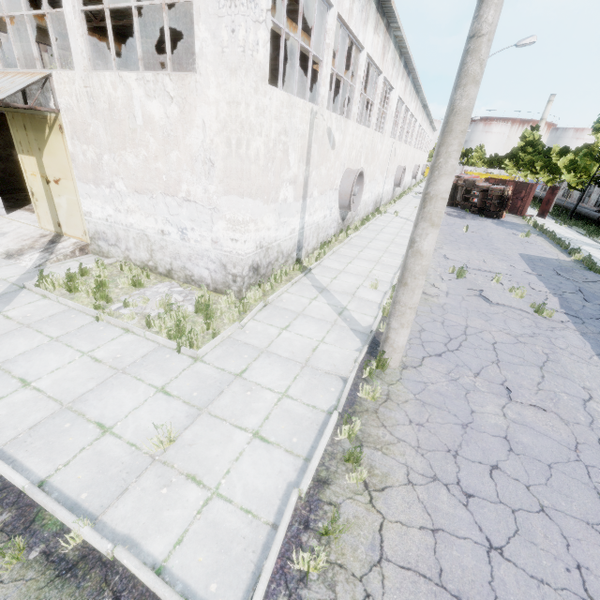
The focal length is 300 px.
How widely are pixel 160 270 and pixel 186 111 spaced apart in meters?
4.70

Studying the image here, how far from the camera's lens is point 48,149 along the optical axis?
9.68 meters

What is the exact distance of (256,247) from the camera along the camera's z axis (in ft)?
28.3

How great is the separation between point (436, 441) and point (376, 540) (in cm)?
201

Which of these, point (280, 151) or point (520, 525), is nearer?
point (520, 525)

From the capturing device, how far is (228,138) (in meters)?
7.01

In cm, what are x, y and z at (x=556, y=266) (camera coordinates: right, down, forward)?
(1295, -168, 1516)

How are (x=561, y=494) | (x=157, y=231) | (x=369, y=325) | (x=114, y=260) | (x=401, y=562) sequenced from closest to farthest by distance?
(x=401, y=562), (x=561, y=494), (x=369, y=325), (x=157, y=231), (x=114, y=260)

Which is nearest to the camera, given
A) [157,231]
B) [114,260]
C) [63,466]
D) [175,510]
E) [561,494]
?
[175,510]

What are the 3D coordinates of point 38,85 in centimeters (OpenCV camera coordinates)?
(-767, -629, 881)

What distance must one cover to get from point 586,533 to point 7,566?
680cm

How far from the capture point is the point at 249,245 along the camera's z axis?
828 centimetres

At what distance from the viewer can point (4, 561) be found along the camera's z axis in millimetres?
3008

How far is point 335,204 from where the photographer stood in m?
14.3

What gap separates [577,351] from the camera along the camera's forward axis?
8.03 metres

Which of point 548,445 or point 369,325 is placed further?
point 369,325

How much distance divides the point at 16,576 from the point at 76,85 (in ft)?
34.9

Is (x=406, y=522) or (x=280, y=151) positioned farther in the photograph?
(x=280, y=151)

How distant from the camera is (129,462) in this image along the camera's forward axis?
13.8 feet

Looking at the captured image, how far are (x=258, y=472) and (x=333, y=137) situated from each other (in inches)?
464

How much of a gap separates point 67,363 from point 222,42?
7.22 meters

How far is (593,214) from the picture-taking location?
1097 inches

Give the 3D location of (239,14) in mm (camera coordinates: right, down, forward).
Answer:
(-1194, -5639, 5926)
